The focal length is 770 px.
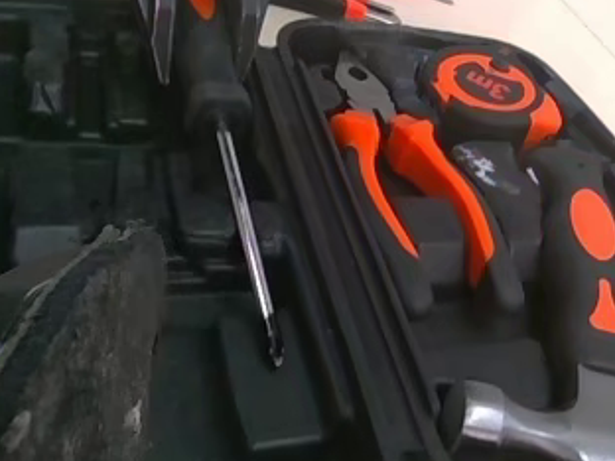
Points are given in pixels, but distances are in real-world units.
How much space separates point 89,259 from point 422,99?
25.6 cm

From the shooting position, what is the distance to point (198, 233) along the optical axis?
0.238m

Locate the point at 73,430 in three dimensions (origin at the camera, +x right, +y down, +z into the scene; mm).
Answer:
(-20, 17, 72)

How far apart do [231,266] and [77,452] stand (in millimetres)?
165

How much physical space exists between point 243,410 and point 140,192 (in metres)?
0.083

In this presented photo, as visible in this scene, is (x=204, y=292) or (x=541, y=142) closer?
(x=204, y=292)

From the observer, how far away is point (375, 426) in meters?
0.197

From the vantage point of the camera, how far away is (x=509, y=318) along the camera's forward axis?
0.796 feet

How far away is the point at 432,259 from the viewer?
0.833 ft

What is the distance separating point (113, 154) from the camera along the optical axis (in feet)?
0.871

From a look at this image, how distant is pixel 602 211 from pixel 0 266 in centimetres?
19.9

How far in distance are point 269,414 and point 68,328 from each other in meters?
0.137

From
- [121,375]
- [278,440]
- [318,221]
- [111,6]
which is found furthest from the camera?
[111,6]

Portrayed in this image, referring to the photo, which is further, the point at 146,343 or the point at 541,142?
the point at 541,142

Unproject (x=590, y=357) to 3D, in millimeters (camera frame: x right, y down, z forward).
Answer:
(83, 37, 224)

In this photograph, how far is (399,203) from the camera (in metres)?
0.266

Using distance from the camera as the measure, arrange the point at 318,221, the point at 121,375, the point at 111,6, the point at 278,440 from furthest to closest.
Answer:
1. the point at 111,6
2. the point at 318,221
3. the point at 278,440
4. the point at 121,375

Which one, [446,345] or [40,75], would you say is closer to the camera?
[446,345]

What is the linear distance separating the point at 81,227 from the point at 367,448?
0.106m

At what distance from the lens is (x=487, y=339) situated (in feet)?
0.776

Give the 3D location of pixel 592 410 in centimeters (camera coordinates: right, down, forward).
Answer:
(7.9, 5.0, 21.3)

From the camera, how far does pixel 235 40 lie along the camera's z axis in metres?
0.286

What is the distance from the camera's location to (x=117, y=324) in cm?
8.4
